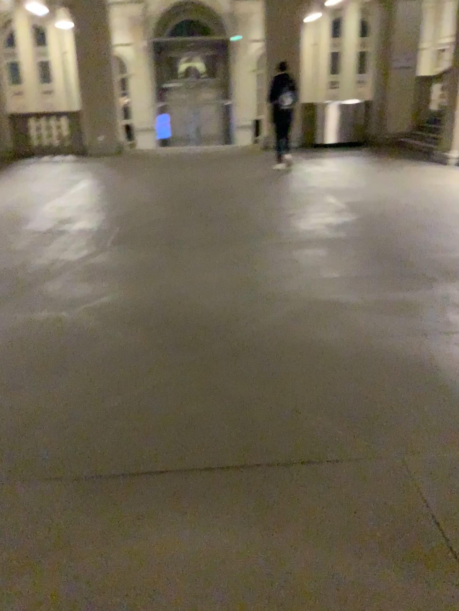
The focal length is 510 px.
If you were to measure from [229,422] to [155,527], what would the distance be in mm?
616

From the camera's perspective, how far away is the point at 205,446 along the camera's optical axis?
2.04 m

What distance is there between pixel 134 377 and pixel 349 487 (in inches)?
47.1

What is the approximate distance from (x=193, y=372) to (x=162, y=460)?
2.21 ft

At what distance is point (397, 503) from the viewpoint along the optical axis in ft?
5.67

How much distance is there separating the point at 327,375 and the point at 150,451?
97 centimetres

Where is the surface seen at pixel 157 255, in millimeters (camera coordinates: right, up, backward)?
(-613, 377, -4453)

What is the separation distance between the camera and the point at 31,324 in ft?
10.5

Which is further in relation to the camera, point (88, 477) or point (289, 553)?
point (88, 477)

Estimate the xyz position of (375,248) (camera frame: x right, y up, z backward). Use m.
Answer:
(1.28, 0.44, -4.48)

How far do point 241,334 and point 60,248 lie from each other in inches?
100

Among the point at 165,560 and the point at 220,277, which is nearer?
the point at 165,560

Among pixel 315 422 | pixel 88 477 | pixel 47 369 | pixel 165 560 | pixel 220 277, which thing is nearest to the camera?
pixel 165 560

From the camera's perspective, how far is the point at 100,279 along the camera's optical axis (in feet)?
12.9

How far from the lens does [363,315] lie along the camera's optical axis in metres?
3.16

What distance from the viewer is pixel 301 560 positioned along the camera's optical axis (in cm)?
152

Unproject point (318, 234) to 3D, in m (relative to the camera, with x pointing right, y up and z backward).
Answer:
(0.86, 0.63, -4.96)

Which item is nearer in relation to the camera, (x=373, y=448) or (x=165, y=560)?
(x=165, y=560)

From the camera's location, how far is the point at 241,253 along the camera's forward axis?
4.45 m

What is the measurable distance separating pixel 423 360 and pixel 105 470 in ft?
5.46

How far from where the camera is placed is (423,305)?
10.8 ft

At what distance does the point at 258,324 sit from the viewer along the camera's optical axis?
121 inches

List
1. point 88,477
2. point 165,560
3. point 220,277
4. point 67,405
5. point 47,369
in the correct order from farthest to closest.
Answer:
point 220,277, point 47,369, point 67,405, point 88,477, point 165,560
